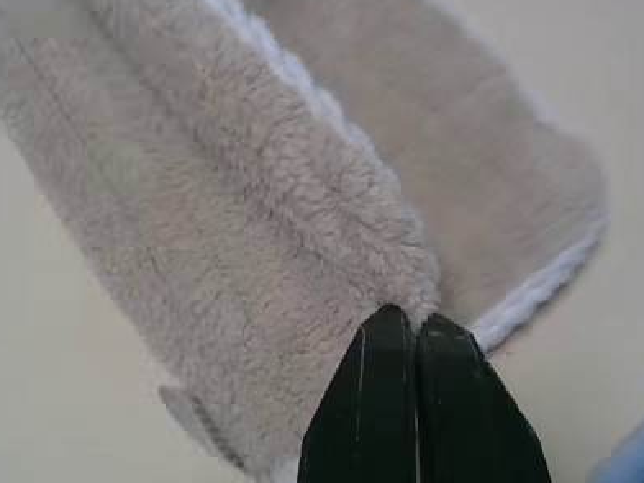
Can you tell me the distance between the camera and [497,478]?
0.08 metres

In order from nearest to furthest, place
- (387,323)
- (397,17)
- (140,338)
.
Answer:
(387,323), (140,338), (397,17)

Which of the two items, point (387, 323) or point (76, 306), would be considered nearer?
point (387, 323)

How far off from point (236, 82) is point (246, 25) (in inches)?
0.83

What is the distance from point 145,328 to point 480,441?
0.304ft

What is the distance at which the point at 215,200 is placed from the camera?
158 millimetres

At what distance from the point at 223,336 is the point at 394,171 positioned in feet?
0.24

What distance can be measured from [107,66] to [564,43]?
14.9 cm

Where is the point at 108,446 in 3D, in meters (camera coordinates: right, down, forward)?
(-0.051, 0.049, 0.152)

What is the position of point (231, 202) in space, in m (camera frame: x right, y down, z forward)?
(-0.022, -0.009, 0.158)

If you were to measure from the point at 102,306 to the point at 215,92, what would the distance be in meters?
0.06

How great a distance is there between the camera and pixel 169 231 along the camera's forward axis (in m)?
0.15

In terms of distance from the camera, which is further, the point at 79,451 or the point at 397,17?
the point at 397,17

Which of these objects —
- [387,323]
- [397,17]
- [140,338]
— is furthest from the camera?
[397,17]

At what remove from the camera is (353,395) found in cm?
9.6

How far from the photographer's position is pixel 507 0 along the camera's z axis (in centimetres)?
22.3

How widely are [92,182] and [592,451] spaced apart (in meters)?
0.15

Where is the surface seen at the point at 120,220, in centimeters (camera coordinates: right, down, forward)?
(-4.8, -0.5, 15.7)

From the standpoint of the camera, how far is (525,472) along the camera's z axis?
3.10 inches

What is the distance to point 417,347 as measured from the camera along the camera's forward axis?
0.364 ft

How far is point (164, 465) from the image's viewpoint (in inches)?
5.97

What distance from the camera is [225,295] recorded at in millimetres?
150
